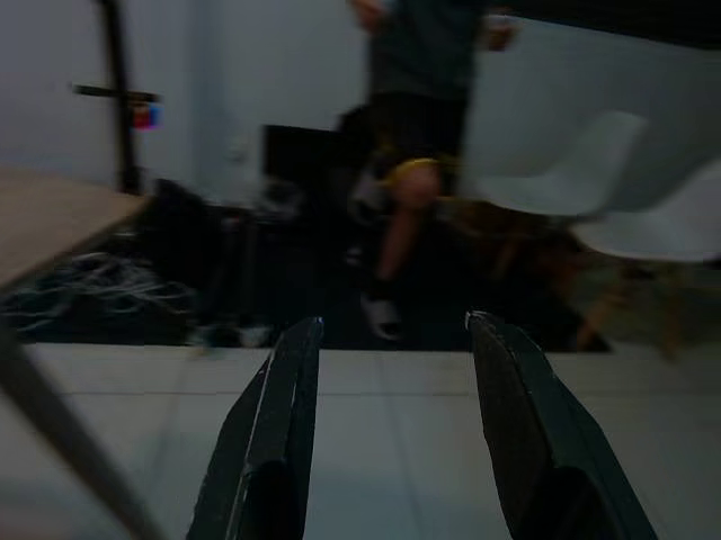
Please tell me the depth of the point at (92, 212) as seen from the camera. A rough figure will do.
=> Approximately 22 inches.
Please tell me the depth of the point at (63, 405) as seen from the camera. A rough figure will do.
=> Approximately 25 inches.
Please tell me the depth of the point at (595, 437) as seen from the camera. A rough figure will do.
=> Approximately 3 inches.
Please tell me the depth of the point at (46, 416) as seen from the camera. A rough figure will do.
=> Approximately 24 inches.
